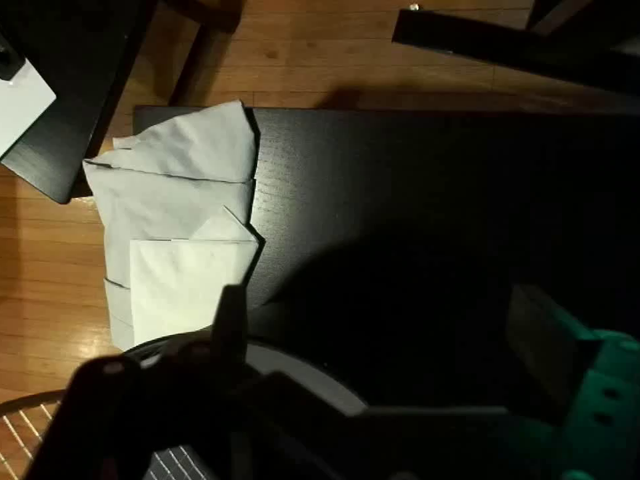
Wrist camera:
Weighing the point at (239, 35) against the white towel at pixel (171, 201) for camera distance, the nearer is the white towel at pixel (171, 201).
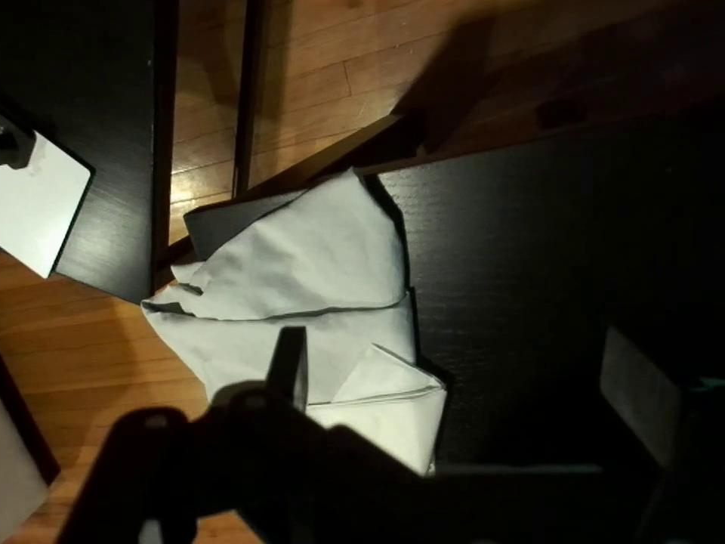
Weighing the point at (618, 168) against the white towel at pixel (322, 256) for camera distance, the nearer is the point at (618, 168).
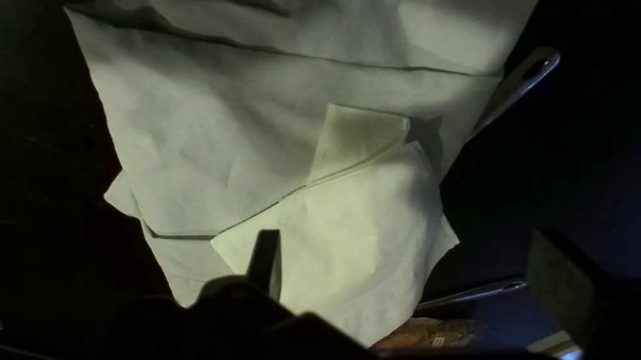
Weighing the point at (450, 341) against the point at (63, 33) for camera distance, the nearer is the point at (63, 33).
